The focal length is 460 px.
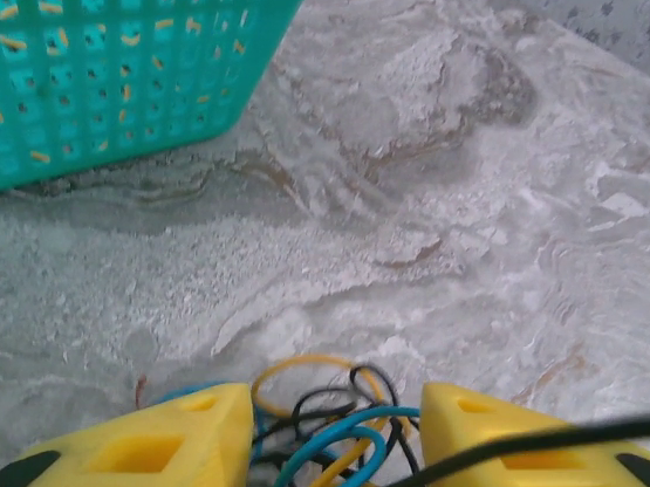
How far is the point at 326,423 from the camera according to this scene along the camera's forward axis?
155 millimetres

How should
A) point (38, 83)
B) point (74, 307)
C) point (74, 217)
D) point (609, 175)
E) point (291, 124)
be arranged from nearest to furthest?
1. point (38, 83)
2. point (74, 307)
3. point (74, 217)
4. point (291, 124)
5. point (609, 175)

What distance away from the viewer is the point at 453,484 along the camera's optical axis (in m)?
0.072

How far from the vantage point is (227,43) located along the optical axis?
16.7 cm

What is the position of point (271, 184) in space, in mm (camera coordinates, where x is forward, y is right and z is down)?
(217, -25, -28)

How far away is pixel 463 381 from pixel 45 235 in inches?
6.65

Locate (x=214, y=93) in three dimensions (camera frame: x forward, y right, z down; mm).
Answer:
(190, -46, -62)

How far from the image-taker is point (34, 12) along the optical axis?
11.5cm

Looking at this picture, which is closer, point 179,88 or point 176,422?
point 176,422

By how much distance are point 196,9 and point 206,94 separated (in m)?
0.046

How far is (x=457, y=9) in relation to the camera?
0.405m

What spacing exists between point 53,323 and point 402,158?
183mm

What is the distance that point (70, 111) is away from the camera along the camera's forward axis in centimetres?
15.5

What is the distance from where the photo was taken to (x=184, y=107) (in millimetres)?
187

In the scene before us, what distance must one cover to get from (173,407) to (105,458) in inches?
0.57

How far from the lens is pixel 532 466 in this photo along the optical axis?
6.6 cm

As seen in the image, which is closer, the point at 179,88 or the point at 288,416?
the point at 288,416
